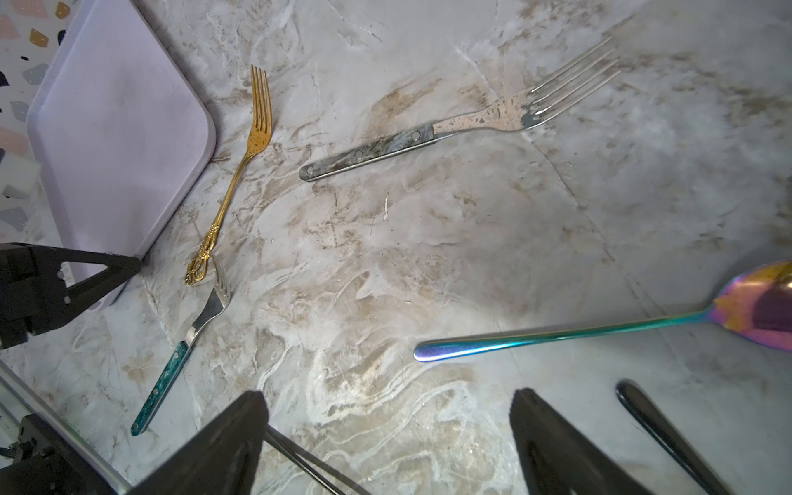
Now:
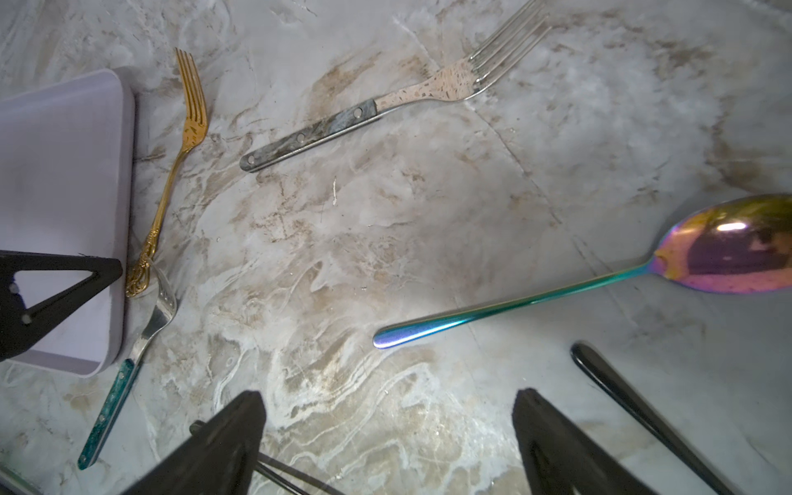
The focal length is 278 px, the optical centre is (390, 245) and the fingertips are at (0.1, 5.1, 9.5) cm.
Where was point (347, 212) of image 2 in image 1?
[396, 228]
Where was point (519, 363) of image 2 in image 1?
[560, 394]
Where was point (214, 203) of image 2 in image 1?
[271, 206]
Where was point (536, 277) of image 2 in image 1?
[584, 311]
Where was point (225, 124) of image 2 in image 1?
[287, 135]
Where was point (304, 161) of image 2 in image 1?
[359, 176]
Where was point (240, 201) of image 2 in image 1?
[295, 207]
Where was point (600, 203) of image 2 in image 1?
[658, 245]
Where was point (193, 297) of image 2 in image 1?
[245, 291]
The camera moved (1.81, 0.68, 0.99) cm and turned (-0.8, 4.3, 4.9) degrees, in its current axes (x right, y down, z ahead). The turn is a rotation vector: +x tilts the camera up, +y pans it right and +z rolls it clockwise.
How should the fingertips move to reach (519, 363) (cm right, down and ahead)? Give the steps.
Same point in image 1: (560, 394)
Lens distortion: small
Corrected for the turn = (560, 394) rotated by (0.8, -4.3, -4.9) degrees = (543, 369)
Parallax in x = 543 − 519 = 24 px
Pixels from centre = 543 − 390 = 153 px
Depth = (focal length × move right − pixels from centre × move ahead) / parallax = (278 × 1.81 − 153 × 0.99) / 24 = (503.18 − 151.47) / 24 = 351.71 / 24 = 14.7 cm
Right of the camera ≈ 6.9 cm
Down from the camera ≈ 5.8 cm
Offset = (right, down, depth) − fingertips = (6.9, 5.8, 14.7) − (0.1, 5.1, 9.5) = (6.8, 0.7, 5.2) cm
Between the fingers? no
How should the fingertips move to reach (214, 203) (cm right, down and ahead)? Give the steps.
Same point in image 1: (271, 206)
Lens distortion: small
Corrected for the turn = (271, 206) rotated by (0.8, -4.3, -4.9) degrees = (242, 212)
Parallax in x = 242 − 214 = 28 px
Pixels from centre = 242 − 390 = -148 px
Depth = (focal length × move right − pixels from centre × move ahead) / parallax = (278 × 1.81 − (-148) × 0.99) / 28 = (503.18 − (-146.52)) / 28 = 649.7 / 28 = 23.2 cm
Right of the camera ≈ -14.7 cm
Down from the camera ≈ -3.3 cm
Offset = (right, down, depth) − fingertips = (-14.7, -3.3, 23.2) − (0.1, 5.1, 9.5) = (-14.8, -8.4, 13.7) cm
Between the fingers? no
